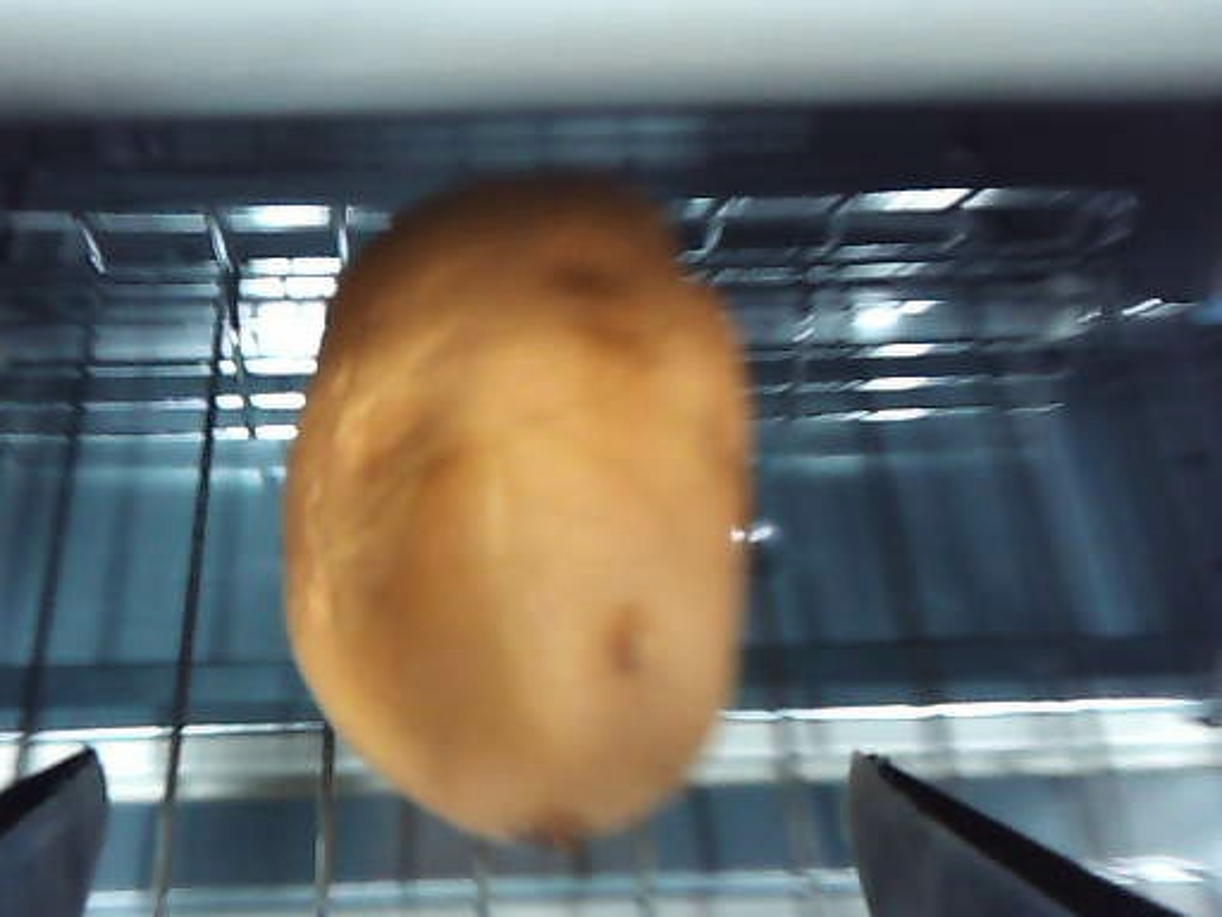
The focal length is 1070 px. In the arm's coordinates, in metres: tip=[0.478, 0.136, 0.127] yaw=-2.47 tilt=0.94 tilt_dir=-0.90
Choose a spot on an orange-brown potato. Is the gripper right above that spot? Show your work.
Orange-brown potato: pixel (523, 502)
Spot straight below the gripper: (496, 777)
Error right in the image ≈ 0.003 m
Error up in the image ≈ 0.022 m
Image right, in the arm's axes = (cos(yaw), sin(yaw)) = (cos(-2.47), sin(-2.47)) = (-0.783, -0.622)
Image up, in the arm's axes = (-sin(yaw), cos(yaw)) = (0.622, -0.783)
Move = error right × image right + error up × image up = 0.003 × (-0.783, -0.622) + 0.022 × (0.622, -0.783) = (0.011, -0.019) m
Target = tip + move = (0.478, 0.136) + (0.011, -0.019) = (0.489, 0.117) m
Length of the move = √(0.011² + (-0.019)²) = 0.022 m
Lined up (within 0.02 m)? 0.022 ≥ 0.02, so no
